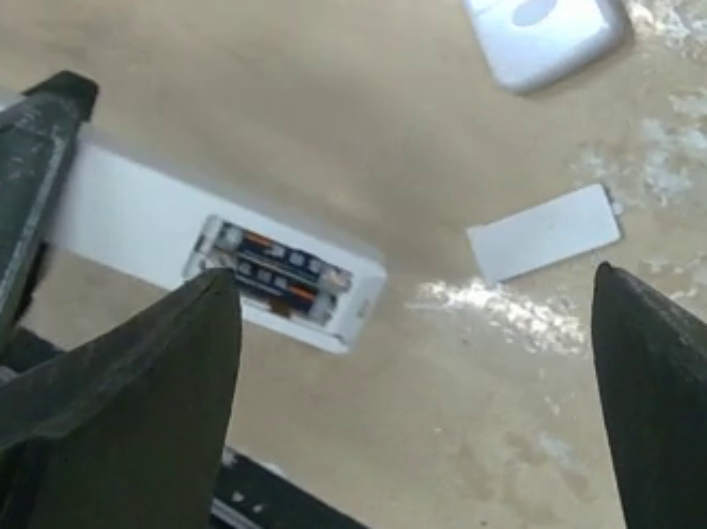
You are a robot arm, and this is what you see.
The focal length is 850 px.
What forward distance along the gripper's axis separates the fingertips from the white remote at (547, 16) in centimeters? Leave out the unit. 17.5
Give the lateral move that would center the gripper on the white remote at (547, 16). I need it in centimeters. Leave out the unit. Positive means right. 5.0
